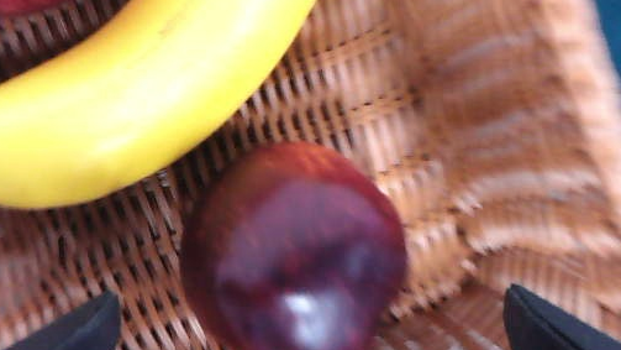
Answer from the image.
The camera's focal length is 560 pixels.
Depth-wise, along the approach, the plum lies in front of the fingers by 1.0 centimetres.
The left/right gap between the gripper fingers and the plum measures 0.5 centimetres to the left.
